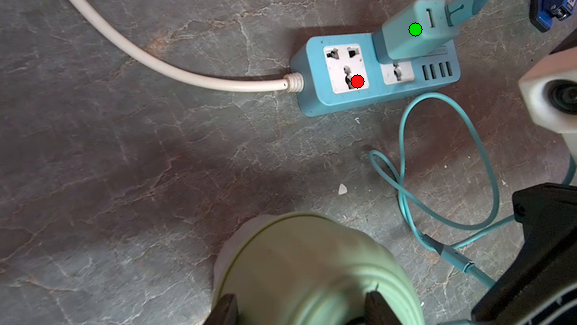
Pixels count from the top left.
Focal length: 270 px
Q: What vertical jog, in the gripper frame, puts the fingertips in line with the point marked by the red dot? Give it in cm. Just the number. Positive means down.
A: -4.0
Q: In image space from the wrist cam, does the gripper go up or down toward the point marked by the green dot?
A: up
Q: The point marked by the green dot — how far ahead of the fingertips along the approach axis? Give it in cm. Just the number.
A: 13.3
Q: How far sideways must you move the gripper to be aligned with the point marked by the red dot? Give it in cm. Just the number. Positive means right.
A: 4.3
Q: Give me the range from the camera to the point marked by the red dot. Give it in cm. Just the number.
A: 20.8
